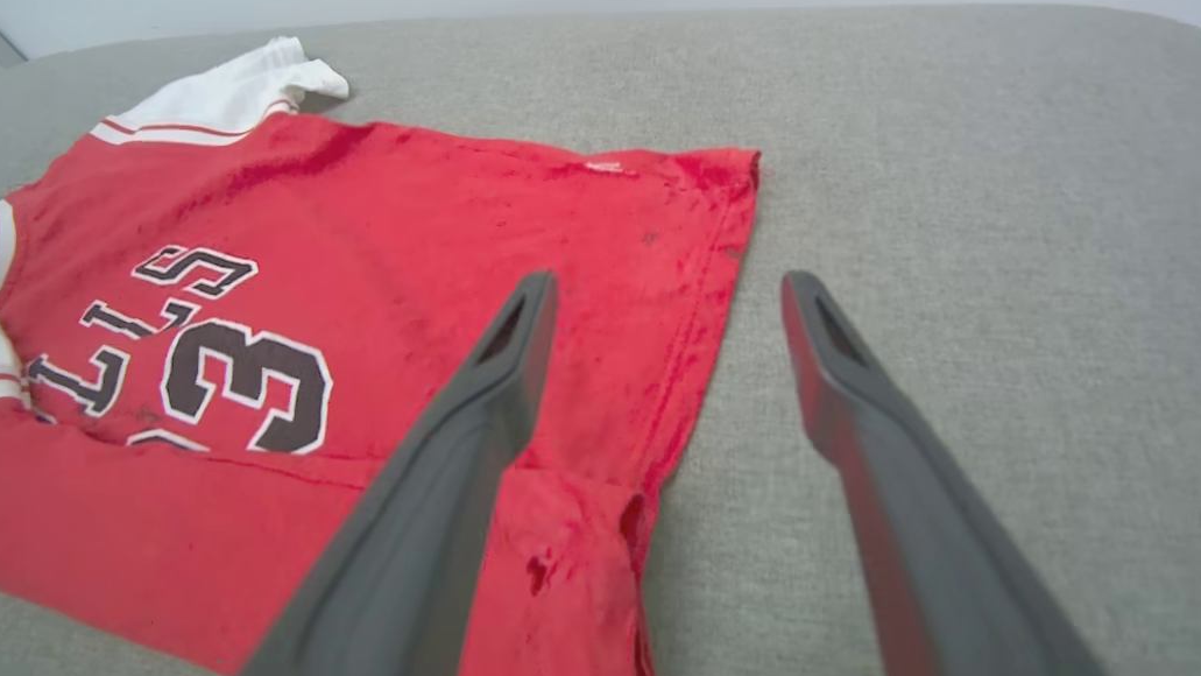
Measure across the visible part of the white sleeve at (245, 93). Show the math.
Actual size ≈ 13.4 cm
Edge pixels: (120, 144), (324, 62)
Size in the image = sqrt((324 - 120)^2 + (144 - 62)^2) = 220 px
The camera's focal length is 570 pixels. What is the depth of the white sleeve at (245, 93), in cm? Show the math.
Depth = focal length * actual size / size in the image = 570 * 13.4 / 220 = 34.7 cm
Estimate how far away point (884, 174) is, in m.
0.272
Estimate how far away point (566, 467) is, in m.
0.188
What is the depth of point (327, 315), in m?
0.242
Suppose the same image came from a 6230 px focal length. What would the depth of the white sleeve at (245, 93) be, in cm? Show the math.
Depth = focal length * actual size / size in the image = 6230 * 13.4 / 220 = 379.5 cm
